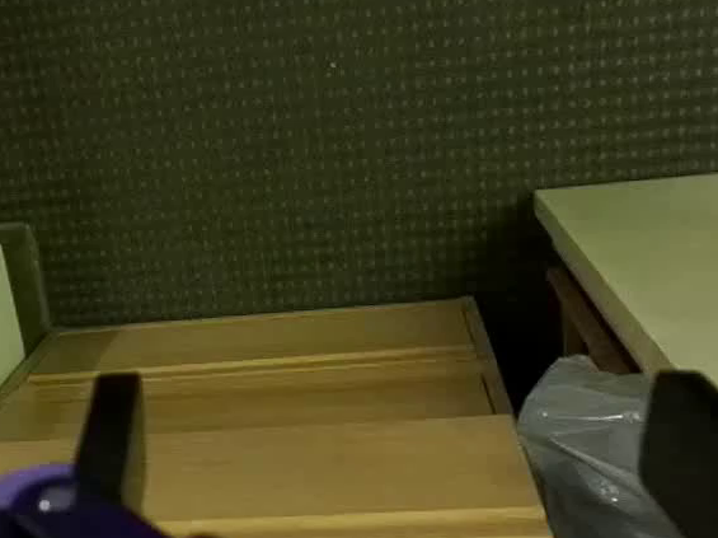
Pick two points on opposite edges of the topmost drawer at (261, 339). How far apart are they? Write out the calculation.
Physical size ≈ 61.5 cm
Opposite edges: (39, 354), (469, 326)
Size in pixels = √((469 − 39)² + (354 − 326)²) = 431 px
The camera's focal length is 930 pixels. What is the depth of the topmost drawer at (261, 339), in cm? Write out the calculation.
Depth = focal length × physical size ÷ size in pixels = 930 × 61.5 ÷ 431 = 132.7 cm
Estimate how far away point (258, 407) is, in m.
1.114
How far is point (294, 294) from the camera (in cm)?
138.6
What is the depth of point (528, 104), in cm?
125.0
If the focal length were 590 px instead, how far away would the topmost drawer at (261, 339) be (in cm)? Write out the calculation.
Depth = focal length × physical size ÷ size in pixels = 590 × 61.5 ÷ 431 = 84.2 cm
